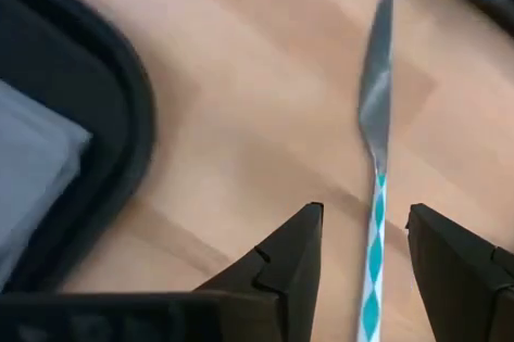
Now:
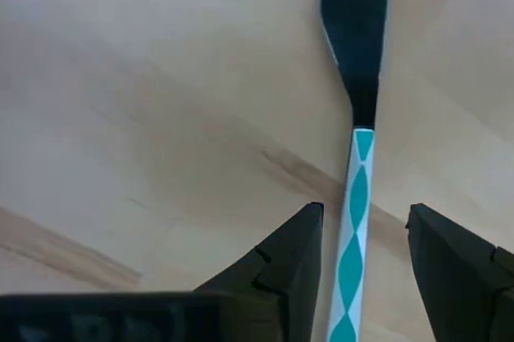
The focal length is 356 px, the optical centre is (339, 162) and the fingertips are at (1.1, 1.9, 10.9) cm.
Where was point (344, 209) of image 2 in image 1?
[371, 222]
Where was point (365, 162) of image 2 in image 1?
[382, 190]
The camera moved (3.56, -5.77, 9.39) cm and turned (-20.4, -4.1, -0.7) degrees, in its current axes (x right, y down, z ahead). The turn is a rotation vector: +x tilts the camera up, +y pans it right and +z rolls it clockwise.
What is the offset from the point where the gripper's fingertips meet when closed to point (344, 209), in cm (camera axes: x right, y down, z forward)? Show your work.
Same point in image 1: (371, 222)
Lens distortion: small
With the camera's turn undone = (371, 222) rotated by (20.4, 4.1, 0.7) degrees = (397, 94)
Disparity in y = 94 − 209 = -115 px
Pixels from centre = 94 − 162 = -68 px
Depth = (focal length × move down − pixels from centre × move ahead) ÷ disparity = (356 × (-5.77) − (-68) × 9.39) ÷ (-115) = (-2054.12 − (-638.52)) ÷ (-115) = -1415.6 ÷ (-115) = 12.3 cm
Right of the camera = (x − centre x) × depth ÷ focal length = (344 − 339) × 12.3 ÷ 356 = 0.2 cm
Down from the camera = (y − centre y) × depth ÷ focal length = (209 − 162) × 12.3 ÷ 356 = 1.6 cm
From the fingertips = (right, down, depth) − fingertips = (0.2, 1.6, 12.3) − (1.1, 1.9, 10.9) = (-0.9, -0.3, 1.4) cm
Between the fingers? maybe
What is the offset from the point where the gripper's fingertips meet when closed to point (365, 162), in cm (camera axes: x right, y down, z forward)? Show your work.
Same point in image 1: (382, 190)
Lens distortion: small
With the camera's turn undone = (382, 190) rotated by (20.4, 4.1, 0.7) degrees = (411, 61)
Disparity in y = 61 − 162 = -101 px
Pixels from centre = 61 − 162 = -101 px
Depth = (focal length × move down − pixels from centre × move ahead) ÷ disparity = (356 × (-5.77) − (-101) × 9.39) ÷ (-101) = (-2054.12 − (-948.39)) ÷ (-101) = -1105.73 ÷ (-101) = 10.9 cm
Right of the camera = (x − centre x) × depth ÷ focal length = (365 − 339) × 10.9 ÷ 356 = 0.8 cm
Down from the camera = (y − centre y) × depth ÷ focal length = (162 − 162) × 10.9 ÷ 356 = 0.0 cm
From the fingertips = (right, down, depth) − fingertips = (0.8, 0.0, 10.9) − (1.1, 1.9, 10.9) = (-0.3, -1.9, 0.0) cm
Between the fingers? maybe
